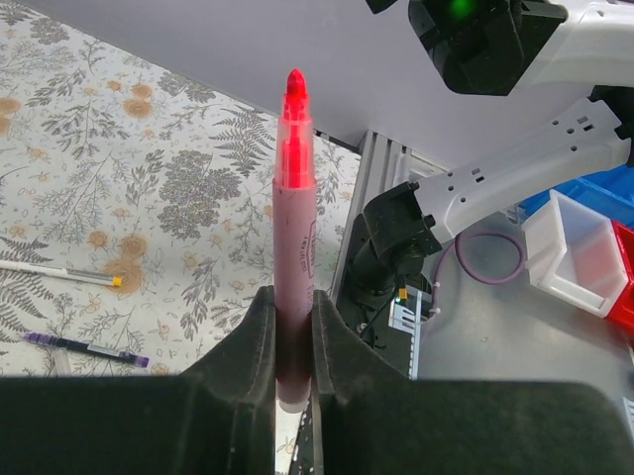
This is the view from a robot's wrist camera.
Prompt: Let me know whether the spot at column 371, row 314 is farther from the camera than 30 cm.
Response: yes

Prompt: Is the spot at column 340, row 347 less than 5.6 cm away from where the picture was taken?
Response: no

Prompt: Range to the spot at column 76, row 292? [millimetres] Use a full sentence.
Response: Measured from the camera, the spot at column 76, row 292 is 433 mm away.

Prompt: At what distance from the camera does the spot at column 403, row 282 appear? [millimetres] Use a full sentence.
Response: In camera coordinates, the spot at column 403, row 282 has a depth of 602 mm.

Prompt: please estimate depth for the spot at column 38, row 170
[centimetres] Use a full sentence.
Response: The camera is separated from the spot at column 38, row 170 by 49.7 cm.

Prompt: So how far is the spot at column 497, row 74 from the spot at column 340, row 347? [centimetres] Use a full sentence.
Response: The distance separating the spot at column 497, row 74 and the spot at column 340, row 347 is roughly 24.0 cm.

